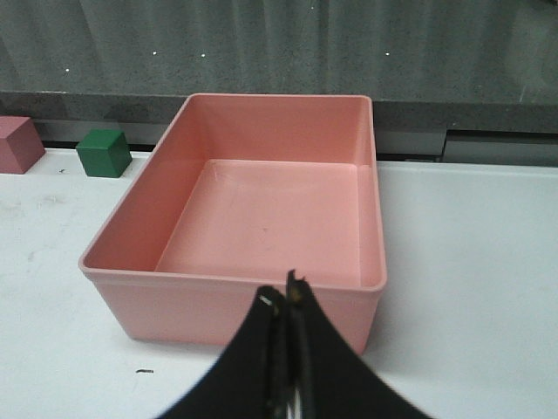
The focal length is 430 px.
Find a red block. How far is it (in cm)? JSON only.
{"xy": [22, 148], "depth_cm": 62.3}
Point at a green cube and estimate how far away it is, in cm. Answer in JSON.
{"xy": [103, 152], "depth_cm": 58.4}
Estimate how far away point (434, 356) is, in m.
0.377
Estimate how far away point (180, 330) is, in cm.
37.9
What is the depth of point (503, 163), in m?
0.602
